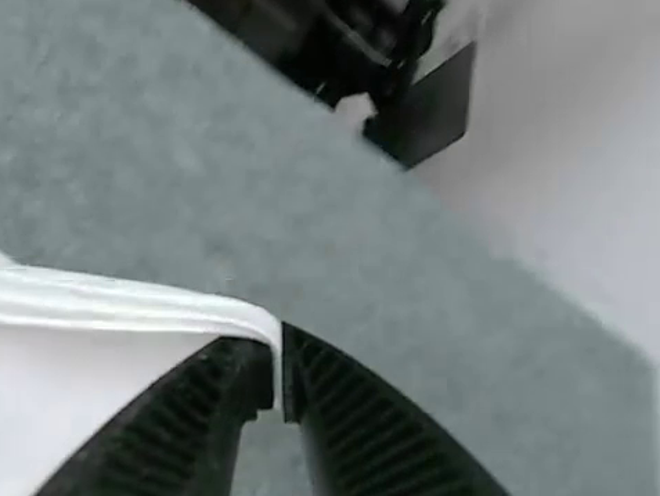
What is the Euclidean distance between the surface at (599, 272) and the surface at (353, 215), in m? 0.347 m
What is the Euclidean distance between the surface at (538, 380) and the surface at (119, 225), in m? 0.313 m
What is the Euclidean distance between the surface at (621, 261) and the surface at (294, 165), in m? 0.393 m
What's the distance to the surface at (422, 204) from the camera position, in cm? 46.8 cm
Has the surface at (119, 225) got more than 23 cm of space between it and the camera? yep
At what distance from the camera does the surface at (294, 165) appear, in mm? 416 mm
